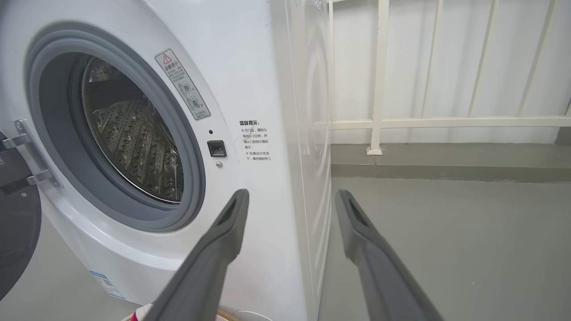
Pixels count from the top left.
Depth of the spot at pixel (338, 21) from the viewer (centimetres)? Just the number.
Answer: 94.4
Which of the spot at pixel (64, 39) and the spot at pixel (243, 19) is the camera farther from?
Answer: spot at pixel (64, 39)
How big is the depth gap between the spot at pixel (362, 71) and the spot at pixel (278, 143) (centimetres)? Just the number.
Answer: 78.2
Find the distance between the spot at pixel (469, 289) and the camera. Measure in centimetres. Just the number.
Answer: 52.0
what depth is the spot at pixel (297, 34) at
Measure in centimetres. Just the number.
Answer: 23.7
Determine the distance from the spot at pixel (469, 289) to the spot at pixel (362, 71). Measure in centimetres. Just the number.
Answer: 91.9
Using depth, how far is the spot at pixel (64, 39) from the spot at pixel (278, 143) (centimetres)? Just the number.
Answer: 29.7
